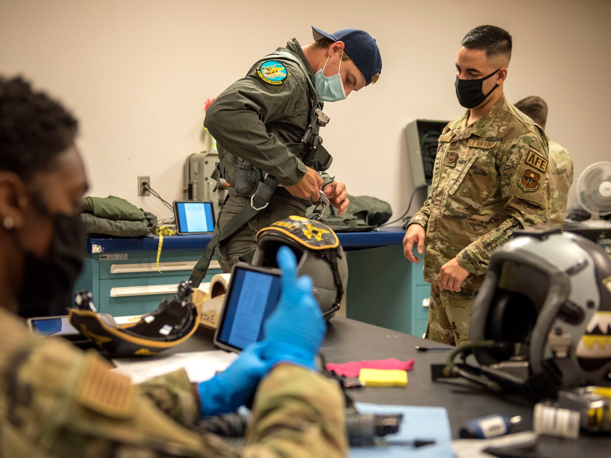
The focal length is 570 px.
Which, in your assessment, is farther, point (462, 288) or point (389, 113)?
point (389, 113)

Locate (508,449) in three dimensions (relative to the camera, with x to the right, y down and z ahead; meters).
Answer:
(0.28, 0.30, 0.78)

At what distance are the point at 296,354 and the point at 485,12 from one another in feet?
14.6

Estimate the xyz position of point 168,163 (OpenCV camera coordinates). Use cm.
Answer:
(-87, -42, 361)

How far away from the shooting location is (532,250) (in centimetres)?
105

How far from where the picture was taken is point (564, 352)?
3.18 feet

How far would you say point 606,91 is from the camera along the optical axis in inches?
201

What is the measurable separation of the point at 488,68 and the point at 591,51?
3642 mm

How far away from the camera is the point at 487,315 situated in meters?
1.13

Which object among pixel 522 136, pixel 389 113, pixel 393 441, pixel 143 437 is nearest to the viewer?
pixel 143 437

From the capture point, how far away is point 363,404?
98 centimetres

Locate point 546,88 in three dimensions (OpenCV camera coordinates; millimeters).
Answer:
(2023, -1178, 4812)

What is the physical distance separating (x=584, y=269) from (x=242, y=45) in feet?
10.5

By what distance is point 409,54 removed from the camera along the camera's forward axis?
14.1 ft

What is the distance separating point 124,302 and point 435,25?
10.1 ft

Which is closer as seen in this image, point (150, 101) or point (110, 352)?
point (110, 352)

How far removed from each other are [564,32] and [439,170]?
3.48 metres

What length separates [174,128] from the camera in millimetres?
3617

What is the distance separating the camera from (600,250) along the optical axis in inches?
41.3

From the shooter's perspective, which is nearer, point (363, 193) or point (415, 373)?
point (415, 373)

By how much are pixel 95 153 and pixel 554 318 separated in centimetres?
306

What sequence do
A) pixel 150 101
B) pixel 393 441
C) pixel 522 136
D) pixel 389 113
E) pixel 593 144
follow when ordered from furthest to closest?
pixel 593 144, pixel 389 113, pixel 150 101, pixel 522 136, pixel 393 441

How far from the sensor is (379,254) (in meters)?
3.71
